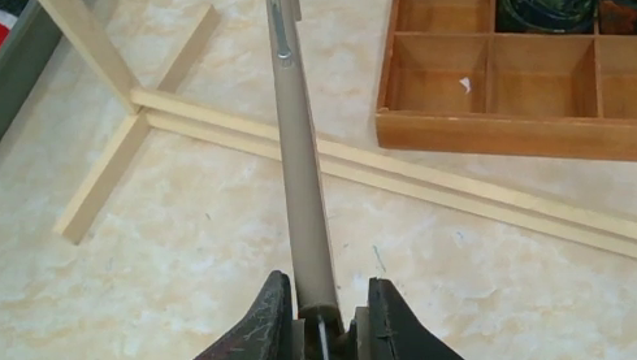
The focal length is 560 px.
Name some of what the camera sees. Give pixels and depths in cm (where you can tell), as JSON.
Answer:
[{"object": "beige hanger", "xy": [300, 155]}, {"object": "wooden compartment tray", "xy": [612, 135], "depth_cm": 41.7}]

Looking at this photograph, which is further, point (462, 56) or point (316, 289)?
point (462, 56)

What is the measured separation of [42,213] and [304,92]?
1.376 feet

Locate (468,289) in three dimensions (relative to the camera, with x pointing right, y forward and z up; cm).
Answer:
(11.3, 41.3, -8.2)

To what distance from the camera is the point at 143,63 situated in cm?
59.4

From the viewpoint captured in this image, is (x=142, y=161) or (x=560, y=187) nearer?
(x=560, y=187)

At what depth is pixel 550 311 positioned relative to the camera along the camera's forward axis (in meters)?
0.394

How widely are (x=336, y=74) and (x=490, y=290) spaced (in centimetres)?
25.1

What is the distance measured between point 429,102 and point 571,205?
164mm

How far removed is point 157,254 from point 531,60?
0.360 meters

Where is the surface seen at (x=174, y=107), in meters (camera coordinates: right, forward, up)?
(-0.123, 0.498, 0.062)

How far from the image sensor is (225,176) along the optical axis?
1.658 ft

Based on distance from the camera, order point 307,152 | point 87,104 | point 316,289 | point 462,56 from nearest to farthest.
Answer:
point 316,289, point 307,152, point 462,56, point 87,104

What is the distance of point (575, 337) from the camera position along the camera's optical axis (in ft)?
1.252

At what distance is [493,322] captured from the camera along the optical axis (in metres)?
0.398

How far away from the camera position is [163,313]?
0.449 metres

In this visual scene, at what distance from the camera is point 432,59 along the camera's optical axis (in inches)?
19.85

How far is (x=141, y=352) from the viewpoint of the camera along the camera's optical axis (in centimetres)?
43.7
